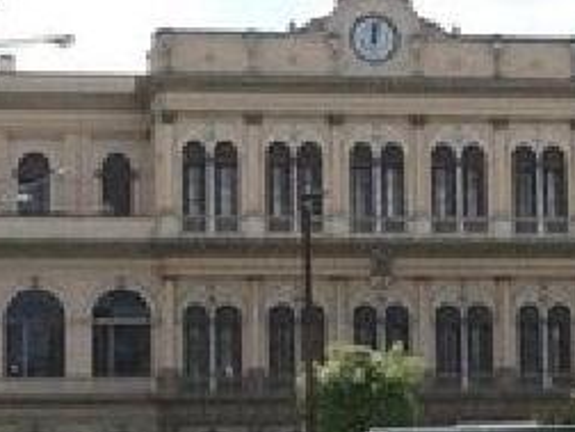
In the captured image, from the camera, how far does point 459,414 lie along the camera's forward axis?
64.7 m

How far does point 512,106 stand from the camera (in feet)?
217

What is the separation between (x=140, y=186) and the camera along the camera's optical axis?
67.4m

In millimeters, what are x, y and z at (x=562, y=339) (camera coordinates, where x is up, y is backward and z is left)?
(-4171, -66033, -9308)

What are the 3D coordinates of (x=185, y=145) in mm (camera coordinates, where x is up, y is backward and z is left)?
(2330, -64518, 3346)

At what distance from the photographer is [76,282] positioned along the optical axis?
6444 cm

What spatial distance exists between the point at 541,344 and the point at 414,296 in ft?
15.4

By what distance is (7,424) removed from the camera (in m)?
63.3

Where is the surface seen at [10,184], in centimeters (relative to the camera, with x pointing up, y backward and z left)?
(109, -6670, 944)

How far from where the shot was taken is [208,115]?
6440 centimetres

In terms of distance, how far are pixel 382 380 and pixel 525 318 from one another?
507 inches

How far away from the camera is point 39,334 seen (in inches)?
2537

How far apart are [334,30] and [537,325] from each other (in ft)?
39.5

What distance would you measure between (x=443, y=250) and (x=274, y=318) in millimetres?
6115

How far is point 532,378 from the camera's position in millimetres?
65279

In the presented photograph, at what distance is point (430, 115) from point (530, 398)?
32.9ft

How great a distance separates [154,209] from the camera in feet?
214

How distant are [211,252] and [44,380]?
684cm
